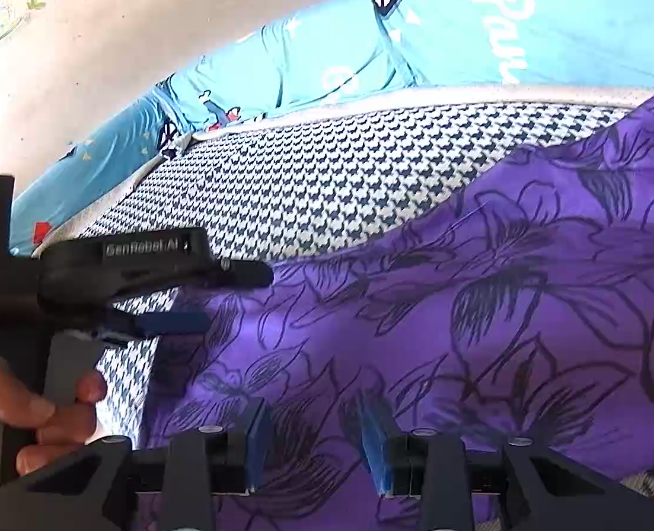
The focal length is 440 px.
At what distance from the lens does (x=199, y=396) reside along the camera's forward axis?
305 mm

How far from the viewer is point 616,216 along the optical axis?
9.00 inches

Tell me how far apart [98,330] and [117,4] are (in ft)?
4.936

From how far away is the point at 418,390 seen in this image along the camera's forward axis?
21.3 cm

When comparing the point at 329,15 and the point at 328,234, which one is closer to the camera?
the point at 328,234

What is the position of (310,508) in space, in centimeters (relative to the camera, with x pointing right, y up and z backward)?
(-0.8, -12.1, -19.6)

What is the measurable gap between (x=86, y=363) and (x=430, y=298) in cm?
20.1

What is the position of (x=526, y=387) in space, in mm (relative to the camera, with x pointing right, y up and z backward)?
(86, -51, -171)

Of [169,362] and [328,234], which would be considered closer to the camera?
[169,362]

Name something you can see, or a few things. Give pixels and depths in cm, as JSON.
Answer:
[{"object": "houndstooth cover", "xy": [340, 173], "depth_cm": 49.9}]

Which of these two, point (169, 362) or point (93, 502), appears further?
point (169, 362)

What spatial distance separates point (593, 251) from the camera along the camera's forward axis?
0.691 ft

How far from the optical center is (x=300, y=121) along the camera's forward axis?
0.713 metres

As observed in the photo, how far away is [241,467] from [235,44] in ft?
2.827

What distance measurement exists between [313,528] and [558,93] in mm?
461

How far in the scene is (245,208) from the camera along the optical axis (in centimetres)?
56.0

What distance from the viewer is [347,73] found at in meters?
0.634

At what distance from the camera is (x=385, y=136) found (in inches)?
20.32
